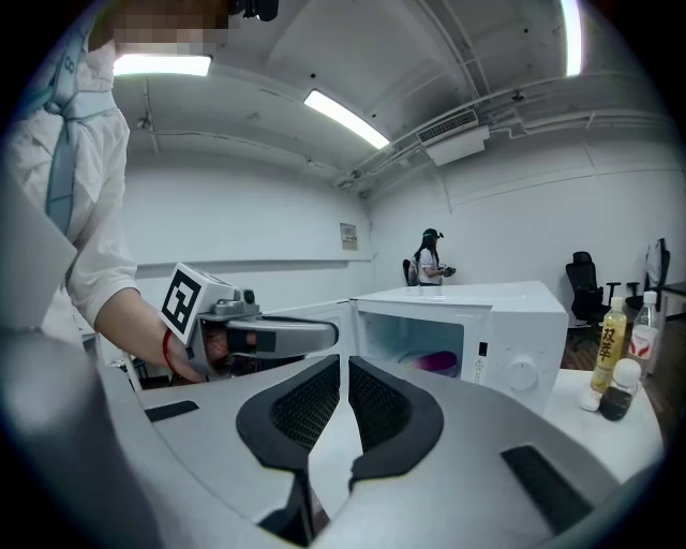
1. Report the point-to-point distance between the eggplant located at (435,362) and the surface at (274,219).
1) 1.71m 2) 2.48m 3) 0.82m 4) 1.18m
2
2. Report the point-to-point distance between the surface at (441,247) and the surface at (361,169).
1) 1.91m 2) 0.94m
1
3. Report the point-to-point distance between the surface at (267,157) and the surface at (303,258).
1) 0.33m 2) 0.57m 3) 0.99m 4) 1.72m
4
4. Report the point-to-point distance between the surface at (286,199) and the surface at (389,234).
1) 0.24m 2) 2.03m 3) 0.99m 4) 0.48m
2
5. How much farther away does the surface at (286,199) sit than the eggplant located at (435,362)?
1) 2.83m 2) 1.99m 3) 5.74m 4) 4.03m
2
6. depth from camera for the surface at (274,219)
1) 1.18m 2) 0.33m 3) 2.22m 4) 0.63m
3
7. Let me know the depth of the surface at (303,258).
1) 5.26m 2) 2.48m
2
